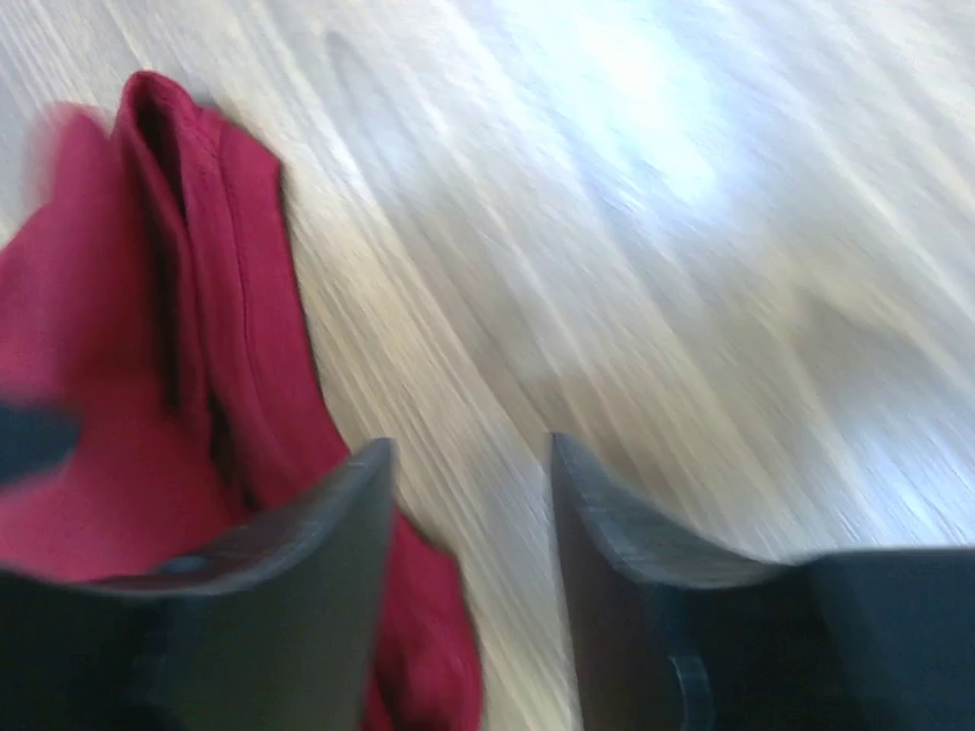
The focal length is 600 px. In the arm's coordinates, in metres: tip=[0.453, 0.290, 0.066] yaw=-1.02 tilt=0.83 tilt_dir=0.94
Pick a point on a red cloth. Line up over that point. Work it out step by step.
Red cloth: at (150, 308)
Spot straight below the gripper: (515, 421)
Offset right in the picture ≈ -0.102 m
Offset up in the picture ≈ 0.035 m
Picture right, in the arm's axes = (cos(yaw), sin(yaw)) = (cos(-1.02), sin(-1.02)) = (0.523, -0.852)
Picture up, in the arm's axes = (-sin(yaw), cos(yaw)) = (0.852, 0.523)
Move = offset right * picture right + offset up * picture up = -0.102 * (0.523, -0.852) + 0.035 * (0.852, 0.523) = (-0.024, 0.105) m
Goal = tip + move = (0.453, 0.290) + (-0.024, 0.105) = (0.429, 0.395) m
Length of the move = sqrt((-0.024)^2 + 0.105^2) = 0.108 m
Lined up to begin with (within 0.02 m)? 0.108 >= 0.02, so no
